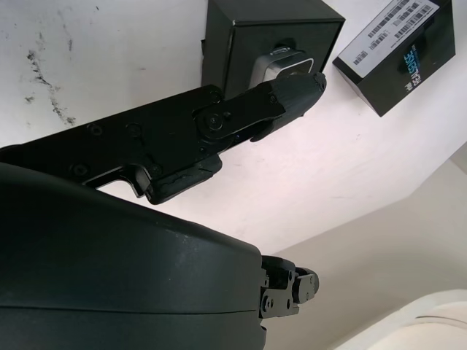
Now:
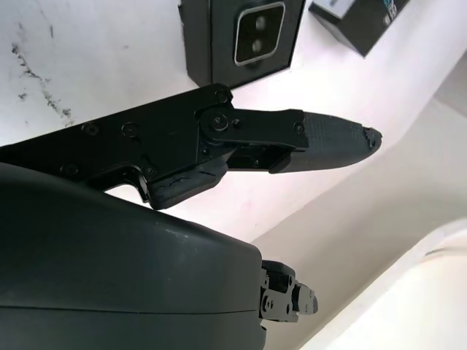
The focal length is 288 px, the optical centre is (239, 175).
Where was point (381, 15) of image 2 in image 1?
[405, 82]
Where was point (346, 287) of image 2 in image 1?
[325, 335]
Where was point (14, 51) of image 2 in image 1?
[29, 57]
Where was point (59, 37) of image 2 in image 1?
[77, 51]
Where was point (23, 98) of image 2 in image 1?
[30, 101]
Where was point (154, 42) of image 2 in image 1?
[171, 69]
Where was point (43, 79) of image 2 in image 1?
[53, 86]
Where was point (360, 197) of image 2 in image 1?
[357, 244]
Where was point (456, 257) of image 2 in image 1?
[446, 327]
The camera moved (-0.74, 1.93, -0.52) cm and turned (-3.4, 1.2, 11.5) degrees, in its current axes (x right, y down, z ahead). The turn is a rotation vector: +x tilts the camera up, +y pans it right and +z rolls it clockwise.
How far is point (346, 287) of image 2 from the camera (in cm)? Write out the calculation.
Same point in image 1: (325, 335)
Lens distortion: small
Without the rotation = (325, 335) rotated by (3.4, -1.2, -11.5) degrees = (344, 294)
Disparity in y = 294 − 287 = 7 px, too small to triangulate
Depth ≈ 88.4 cm
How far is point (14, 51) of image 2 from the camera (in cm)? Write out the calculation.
Same point in image 1: (29, 57)
Lens distortion: small
Without the rotation = (29, 57) rotated by (3.4, -1.2, -11.5) degrees = (-7, 82)
Disparity in y = 82 − 51 = 31 px
Pixels from centre = 82 − 175 = -93 px
Depth = (focal length × move down − pixels from centre × move ahead) / disparity = (288 × 1.93 − (-93) × (-0.52)) / 31 = (555.84 − 48.36) / 31 = 507.48 / 31 = 16.4 cm
